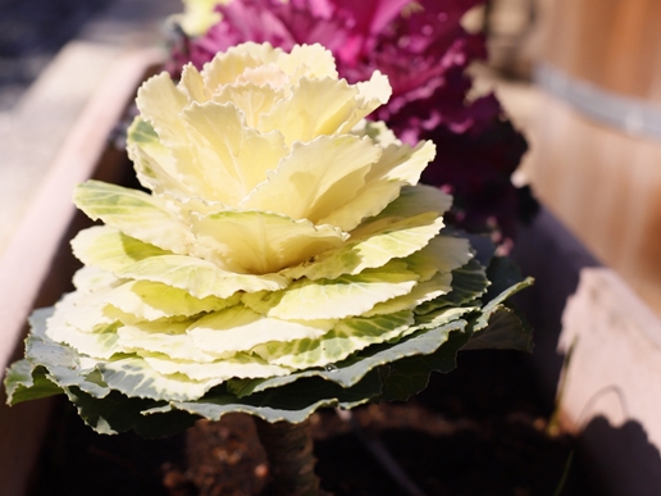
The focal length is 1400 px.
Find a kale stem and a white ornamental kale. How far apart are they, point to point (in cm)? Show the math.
Kale stem: at (299, 478), depth ≈ 52.7 cm
White ornamental kale: at (263, 256), depth ≈ 47.3 cm
Difference in the image plane ≈ 9.0 cm
Depth difference = 52.7 - 47.3 = 5.4 cm
Distance = sqrt(difference in the image plane^2 + depth difference^2) = sqrt(9.0^2 + 5.4^2) = 10.5 cm
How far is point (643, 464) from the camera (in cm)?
56.6
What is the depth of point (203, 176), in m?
0.483
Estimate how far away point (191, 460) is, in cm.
63.6
